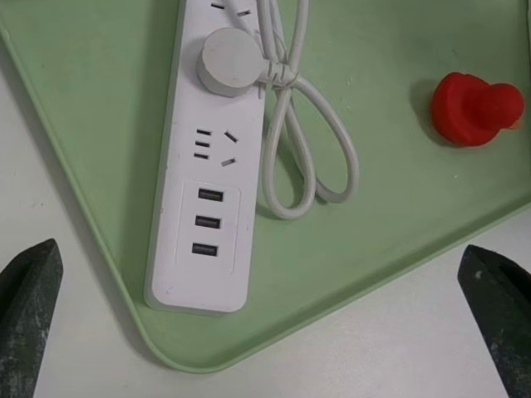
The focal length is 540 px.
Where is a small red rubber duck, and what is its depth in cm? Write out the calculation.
Pixel: (475, 107)
Edge pixels: (431, 102), (518, 123)
Span in pixels = sqrt((518 - 431)**2 + (123 - 102)**2) = 89 px
Physical span ~ 5.1 cm
Depth = focal length * physical span / span in pixels = 540 * 5.1 / 89 = 30.9 cm
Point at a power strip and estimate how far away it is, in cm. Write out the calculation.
Pixel: (213, 130)
Edge pixels: (164, 138), (260, 147)
Span in pixels = sqrt((260 - 164)**2 + (147 - 138)**2) = 96 px
Physical span ~ 4.9 cm
Depth = focal length * physical span / span in pixels = 540 * 4.9 / 96 = 27.6 cm
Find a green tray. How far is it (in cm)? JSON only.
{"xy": [402, 28], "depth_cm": 34.7}
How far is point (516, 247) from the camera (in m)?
0.351
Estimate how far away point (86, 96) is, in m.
0.289
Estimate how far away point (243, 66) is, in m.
0.264
